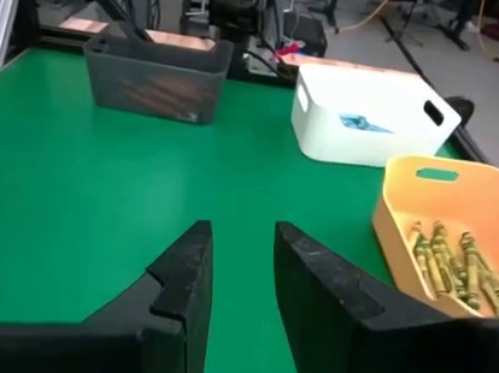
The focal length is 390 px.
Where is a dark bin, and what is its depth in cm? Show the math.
Location: (156, 78)
Edge pixels: (87, 61), (222, 84)
Apparent size = √((222 - 87)² + (84 - 61)²) = 137 px
Real size ≈ 18.0 cm
Distance = focal length · real size / apparent size = 390 · 18.0 / 137 = 51.2 cm
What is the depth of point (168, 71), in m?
0.503
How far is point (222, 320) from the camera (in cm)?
31.8
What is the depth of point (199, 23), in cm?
276.1
